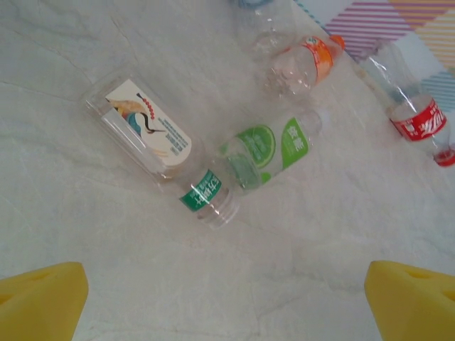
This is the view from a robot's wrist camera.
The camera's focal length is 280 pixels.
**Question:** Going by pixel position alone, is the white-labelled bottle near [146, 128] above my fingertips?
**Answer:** yes

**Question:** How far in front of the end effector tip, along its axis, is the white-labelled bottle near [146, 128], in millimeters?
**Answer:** 146 mm

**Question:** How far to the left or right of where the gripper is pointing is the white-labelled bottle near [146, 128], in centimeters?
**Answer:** left by 6.2 cm

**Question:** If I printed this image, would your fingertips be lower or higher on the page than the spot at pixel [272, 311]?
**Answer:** higher

